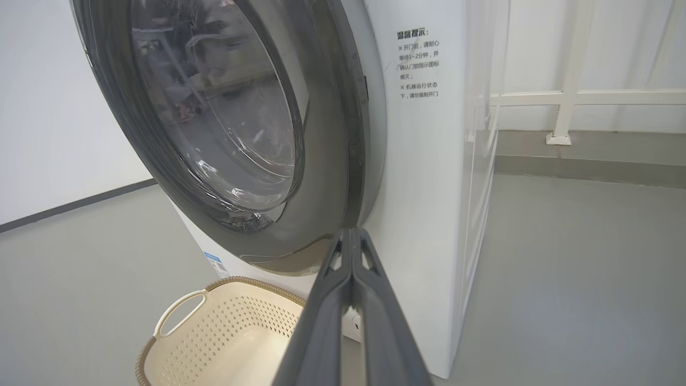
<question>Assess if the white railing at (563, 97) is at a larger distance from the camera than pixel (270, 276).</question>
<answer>Yep</answer>
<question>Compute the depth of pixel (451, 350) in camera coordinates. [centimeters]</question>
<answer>36.1 centimeters</answer>
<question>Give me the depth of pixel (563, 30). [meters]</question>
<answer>0.748 meters</answer>
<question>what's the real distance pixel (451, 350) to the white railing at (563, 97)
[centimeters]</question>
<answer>87.2 centimeters</answer>
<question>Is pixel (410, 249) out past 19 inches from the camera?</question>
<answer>Nope</answer>
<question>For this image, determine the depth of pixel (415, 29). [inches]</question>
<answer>6.9 inches</answer>
